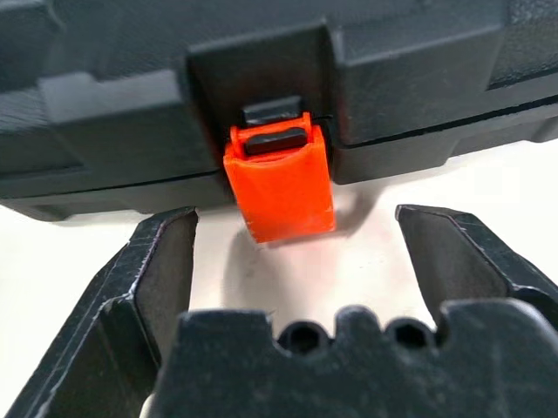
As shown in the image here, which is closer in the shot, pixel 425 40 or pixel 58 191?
pixel 425 40

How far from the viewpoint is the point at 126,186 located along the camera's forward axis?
0.108 metres

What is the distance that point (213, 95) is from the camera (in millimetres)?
91

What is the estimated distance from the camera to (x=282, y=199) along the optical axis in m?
0.098

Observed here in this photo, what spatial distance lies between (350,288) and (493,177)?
0.062m

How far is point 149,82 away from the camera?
0.267 ft

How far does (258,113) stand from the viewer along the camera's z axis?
9.4cm

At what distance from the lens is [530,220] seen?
107 mm

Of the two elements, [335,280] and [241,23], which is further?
[335,280]

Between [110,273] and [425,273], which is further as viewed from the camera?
[425,273]

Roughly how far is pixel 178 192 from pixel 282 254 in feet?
0.134

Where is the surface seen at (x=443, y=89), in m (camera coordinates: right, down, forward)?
(0.042, -0.029, 0.085)

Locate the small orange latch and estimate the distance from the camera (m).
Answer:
(279, 186), 0.094 m

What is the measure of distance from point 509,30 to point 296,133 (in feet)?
0.172

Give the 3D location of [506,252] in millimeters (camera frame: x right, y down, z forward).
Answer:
(44, 9, 66)

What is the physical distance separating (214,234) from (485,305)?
0.091 m

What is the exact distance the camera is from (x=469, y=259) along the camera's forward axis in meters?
0.069

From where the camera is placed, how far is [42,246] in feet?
0.443
